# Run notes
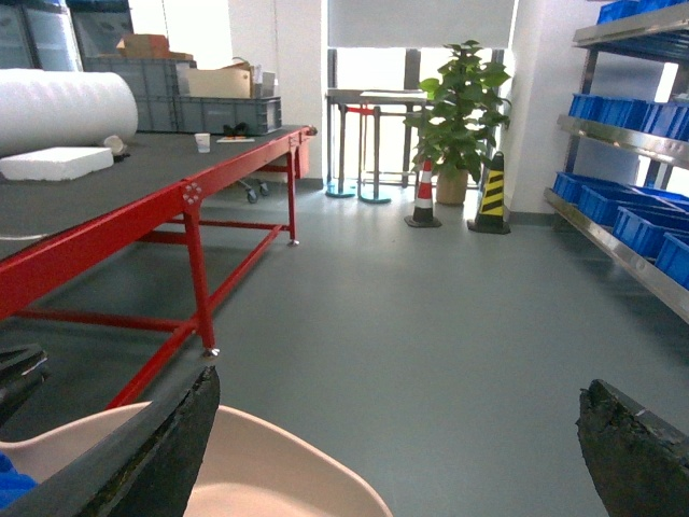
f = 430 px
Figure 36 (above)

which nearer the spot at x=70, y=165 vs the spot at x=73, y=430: the spot at x=73, y=430
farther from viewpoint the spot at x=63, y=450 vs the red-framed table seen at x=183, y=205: the red-framed table seen at x=183, y=205
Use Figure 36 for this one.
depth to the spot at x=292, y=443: 23cm
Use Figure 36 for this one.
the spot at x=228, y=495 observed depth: 24cm
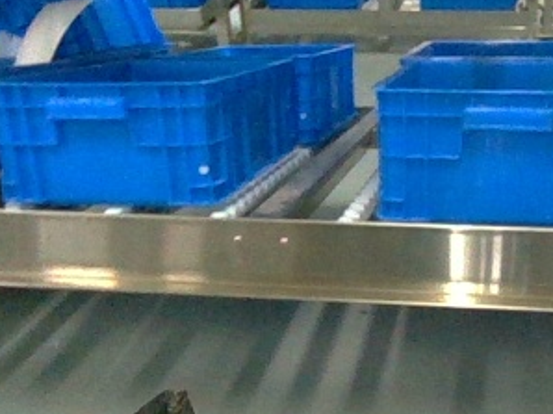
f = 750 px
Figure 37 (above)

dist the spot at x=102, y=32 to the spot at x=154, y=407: 163cm
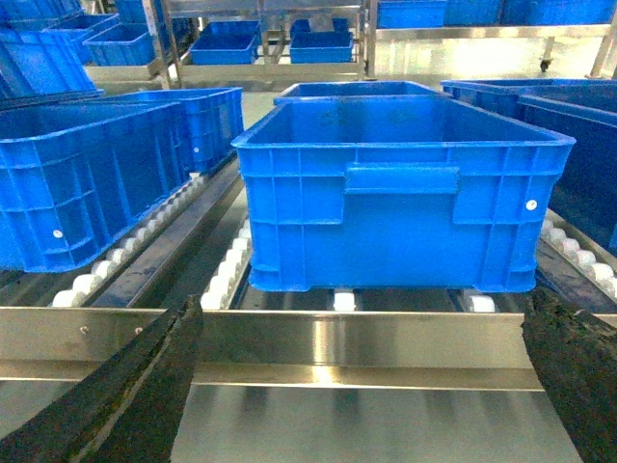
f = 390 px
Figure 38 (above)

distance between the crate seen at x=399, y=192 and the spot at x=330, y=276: 12cm
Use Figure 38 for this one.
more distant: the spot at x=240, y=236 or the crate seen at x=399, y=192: the spot at x=240, y=236
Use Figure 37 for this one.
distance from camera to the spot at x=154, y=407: 10cm
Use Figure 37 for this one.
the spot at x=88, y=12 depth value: 162cm
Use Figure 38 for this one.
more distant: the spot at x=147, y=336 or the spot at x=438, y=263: the spot at x=438, y=263
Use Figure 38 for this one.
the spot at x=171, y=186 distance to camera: 75cm
